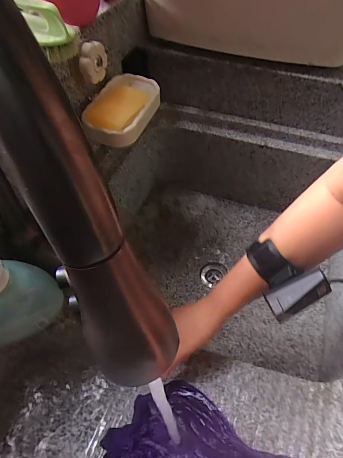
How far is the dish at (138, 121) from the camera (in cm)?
51.0
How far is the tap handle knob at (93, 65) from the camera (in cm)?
46.6
